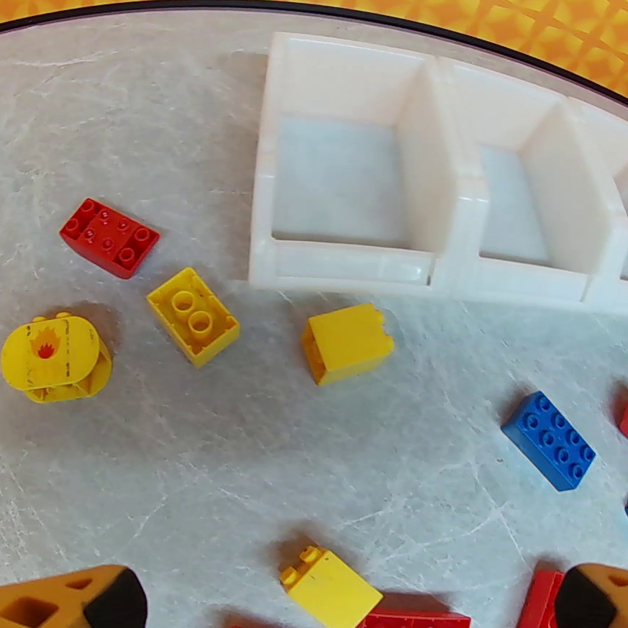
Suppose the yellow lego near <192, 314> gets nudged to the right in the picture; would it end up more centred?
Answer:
yes
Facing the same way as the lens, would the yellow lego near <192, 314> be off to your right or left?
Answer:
left
